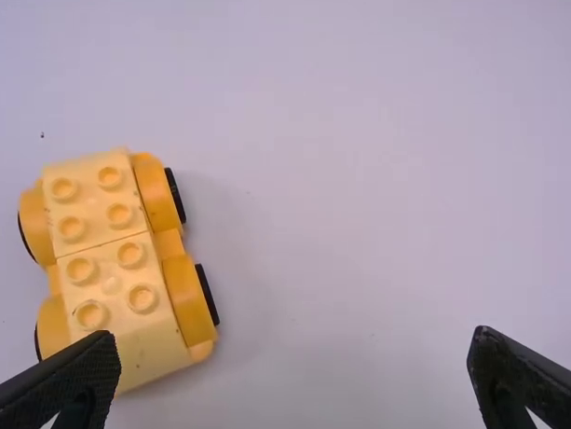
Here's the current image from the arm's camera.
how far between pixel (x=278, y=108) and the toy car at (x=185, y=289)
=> 125 mm
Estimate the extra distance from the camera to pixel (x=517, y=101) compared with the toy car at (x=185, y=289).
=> 113 mm
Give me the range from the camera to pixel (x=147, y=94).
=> 205 mm
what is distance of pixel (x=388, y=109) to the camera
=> 225 mm
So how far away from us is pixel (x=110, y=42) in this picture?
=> 217 mm
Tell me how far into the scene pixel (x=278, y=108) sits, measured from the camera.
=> 214 mm
